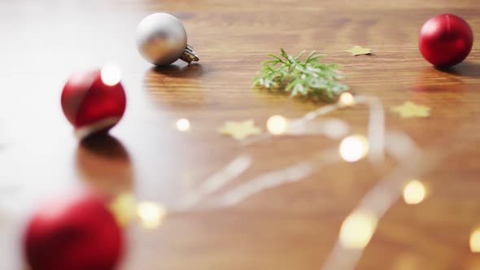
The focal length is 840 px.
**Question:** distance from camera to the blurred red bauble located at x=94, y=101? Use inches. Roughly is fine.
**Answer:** Depth: 16 in.

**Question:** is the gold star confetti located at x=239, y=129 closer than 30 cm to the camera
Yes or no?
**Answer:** No.

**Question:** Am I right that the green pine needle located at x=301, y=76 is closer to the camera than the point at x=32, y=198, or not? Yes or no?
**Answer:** No.

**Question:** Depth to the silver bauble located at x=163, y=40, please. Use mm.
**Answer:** 478 mm from the camera.

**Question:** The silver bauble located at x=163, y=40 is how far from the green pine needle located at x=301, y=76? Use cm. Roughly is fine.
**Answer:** roughly 8 cm

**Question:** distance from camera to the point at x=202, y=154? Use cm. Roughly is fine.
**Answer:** 40 cm, roughly.

